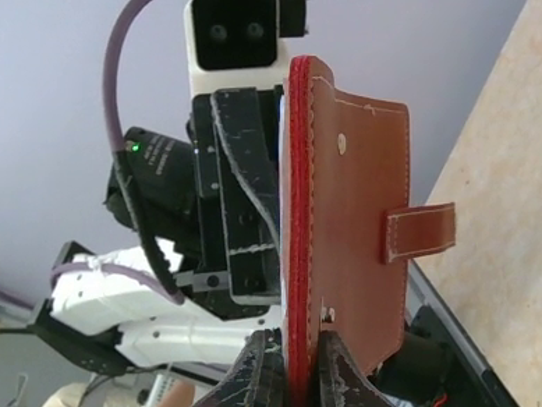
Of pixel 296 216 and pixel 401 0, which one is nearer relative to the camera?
pixel 296 216

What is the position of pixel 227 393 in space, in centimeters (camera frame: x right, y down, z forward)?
(-0.7, 3.1, 9.8)

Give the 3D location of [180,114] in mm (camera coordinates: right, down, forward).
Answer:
(-113, -110, 789)

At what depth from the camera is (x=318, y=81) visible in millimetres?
133

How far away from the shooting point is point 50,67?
0.765m

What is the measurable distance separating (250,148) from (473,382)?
1.108ft

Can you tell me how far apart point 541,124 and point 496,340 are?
216 millimetres

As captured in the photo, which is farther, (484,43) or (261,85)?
(484,43)

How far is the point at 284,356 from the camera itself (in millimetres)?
117

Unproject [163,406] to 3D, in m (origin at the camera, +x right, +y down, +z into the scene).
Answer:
(-0.176, 0.334, 0.982)

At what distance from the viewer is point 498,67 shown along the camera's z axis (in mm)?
714

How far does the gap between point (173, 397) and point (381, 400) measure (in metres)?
0.933

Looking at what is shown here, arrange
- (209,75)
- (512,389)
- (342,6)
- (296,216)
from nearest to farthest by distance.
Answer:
(296,216) → (209,75) → (512,389) → (342,6)

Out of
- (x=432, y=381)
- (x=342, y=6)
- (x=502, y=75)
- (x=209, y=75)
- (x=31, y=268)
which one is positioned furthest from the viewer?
(x=31, y=268)

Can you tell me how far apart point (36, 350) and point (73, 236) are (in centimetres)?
17.4

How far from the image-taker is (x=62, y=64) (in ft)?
2.510

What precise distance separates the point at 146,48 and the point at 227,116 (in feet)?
1.703

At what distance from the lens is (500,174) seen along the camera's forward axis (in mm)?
608

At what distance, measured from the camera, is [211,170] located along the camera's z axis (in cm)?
29.4

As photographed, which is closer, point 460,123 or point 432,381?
point 432,381

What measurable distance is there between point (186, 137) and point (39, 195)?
0.675 feet

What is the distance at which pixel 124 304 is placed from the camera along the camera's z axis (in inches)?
20.21

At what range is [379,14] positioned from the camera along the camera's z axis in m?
0.762
